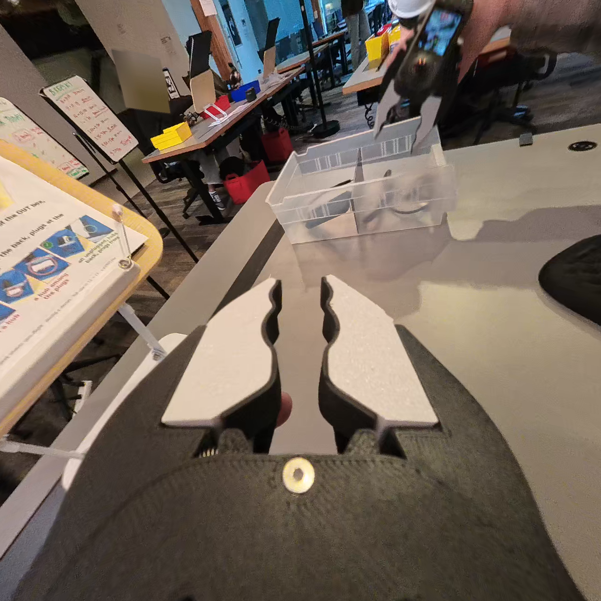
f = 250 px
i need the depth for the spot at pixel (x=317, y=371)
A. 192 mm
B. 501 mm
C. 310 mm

C

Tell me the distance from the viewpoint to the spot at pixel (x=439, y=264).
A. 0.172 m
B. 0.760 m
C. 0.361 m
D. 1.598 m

C

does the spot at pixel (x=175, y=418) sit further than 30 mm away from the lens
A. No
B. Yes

B

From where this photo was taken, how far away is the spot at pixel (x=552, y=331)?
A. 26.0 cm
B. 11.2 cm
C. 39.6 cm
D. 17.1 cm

A

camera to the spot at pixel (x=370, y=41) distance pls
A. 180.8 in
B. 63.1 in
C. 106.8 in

B

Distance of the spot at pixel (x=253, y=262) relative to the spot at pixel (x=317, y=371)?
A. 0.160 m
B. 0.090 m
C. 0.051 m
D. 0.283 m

D

